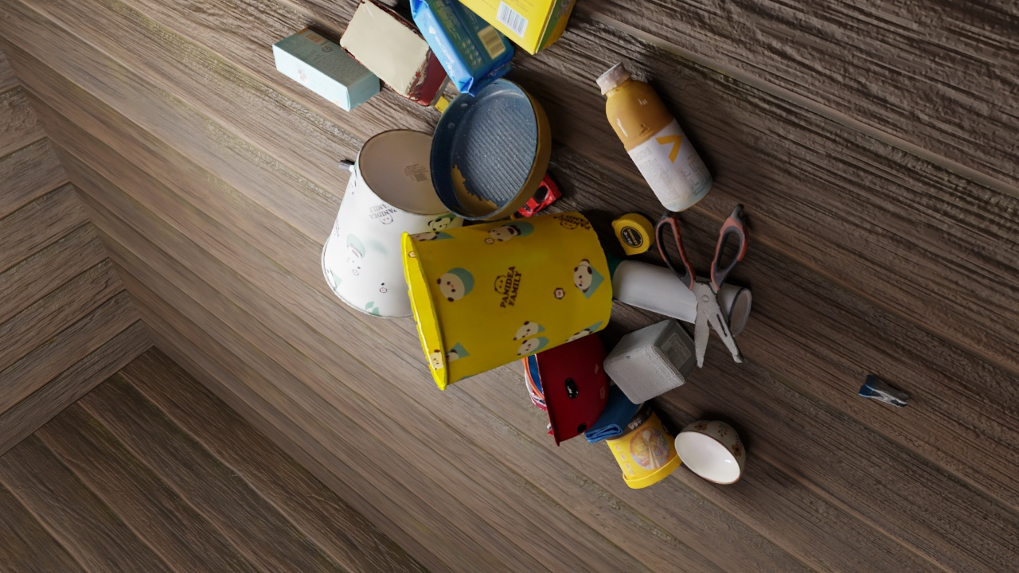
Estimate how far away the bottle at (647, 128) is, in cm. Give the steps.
Opposite edges: (607, 69), (696, 203)
True size across the view ≈ 19.5 cm
Apparent size = √((696 − 607)² + (203 − 69)²) = 161 px
Focal length ≈ 730 px
Depth = focal length × true size ÷ apparent size = 730 × 19.5 ÷ 161 = 88.4 cm
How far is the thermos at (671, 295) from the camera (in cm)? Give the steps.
Opposite edges: (612, 279), (749, 314)
True size across the view ≈ 20.1 cm
Apparent size = √((749 − 612)² + (314 − 279)²) = 141 px
Depth = focal length × true size ÷ apparent size = 730 × 20.1 ÷ 141 = 104.1 cm
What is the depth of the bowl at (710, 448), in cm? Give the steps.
Opposite edges: (675, 449), (745, 449)
True size across the view ≈ 11.2 cm
Apparent size = 745 − 675 = 70 px
Depth = focal length × true size ÷ apparent size = 730 × 11.2 ÷ 70 = 116.8 cm
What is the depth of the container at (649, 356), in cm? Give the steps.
Opposite edges: (610, 378), (693, 342)
True size across the view ≈ 14.0 cm
Apparent size = √((693 − 610)² + (378 − 342)²) = 90 px
Depth = focal length × true size ÷ apparent size = 730 × 14.0 ÷ 90 = 113.6 cm
